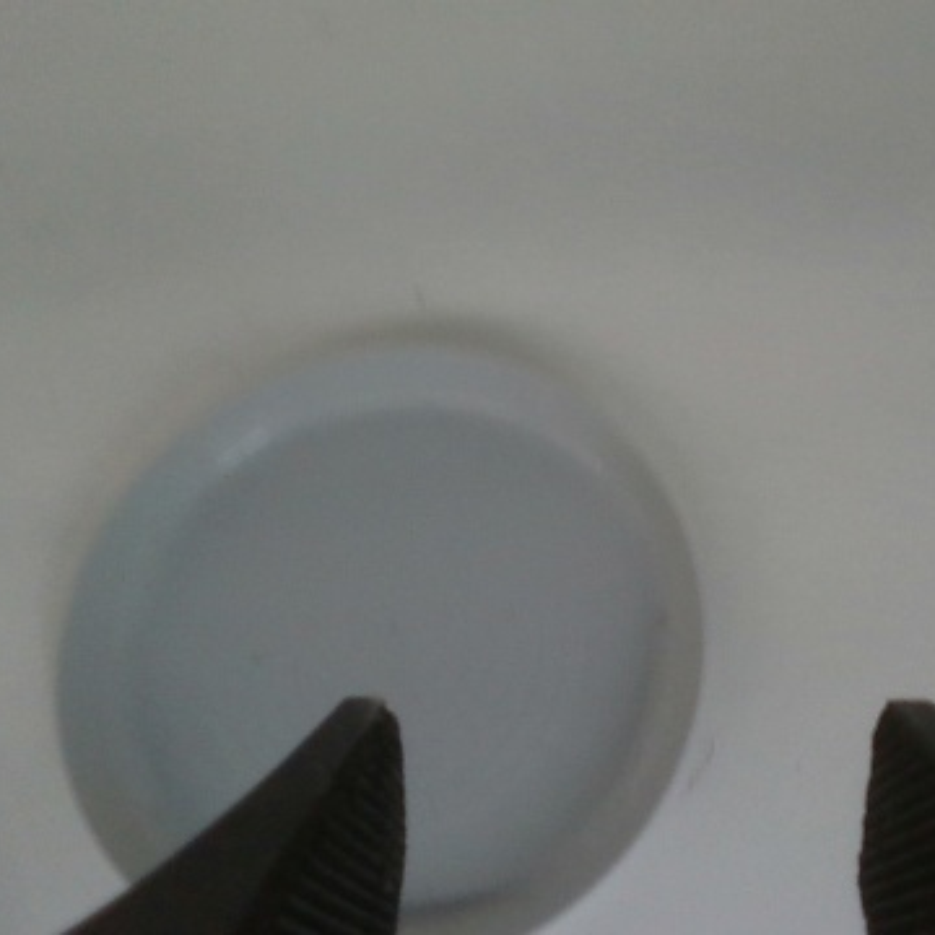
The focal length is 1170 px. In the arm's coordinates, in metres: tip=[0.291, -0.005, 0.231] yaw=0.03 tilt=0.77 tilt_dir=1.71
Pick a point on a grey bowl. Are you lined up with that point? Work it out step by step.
Grey bowl: pixel (393, 624)
Where the gripper would land, going straight down: (682, 908)
Error right in the picture ≈ -0.085 m
Error up in the picture ≈ 0.080 m
Picture right, in the arm's axes = (cos(yaw), sin(yaw)) = (cos(0.03), sin(0.03)) = (1.000, 0.030)
Picture up, in the arm's axes = (-sin(yaw), cos(yaw)) = (-0.030, 1.000)
Move = error right * picture right + error up * picture up = -0.085 * (1.000, 0.030) + 0.080 * (-0.030, 1.000) = (-0.087, 0.077) m
New position = tip + move = (0.291, -0.005) + (-0.087, 0.077) = (0.204, 0.072) m
Length of the move = sqrt((-0.087)^2 + 0.077^2) = 0.116 m
Lined up (within 0.02 m)? 0.116 >= 0.02, so no
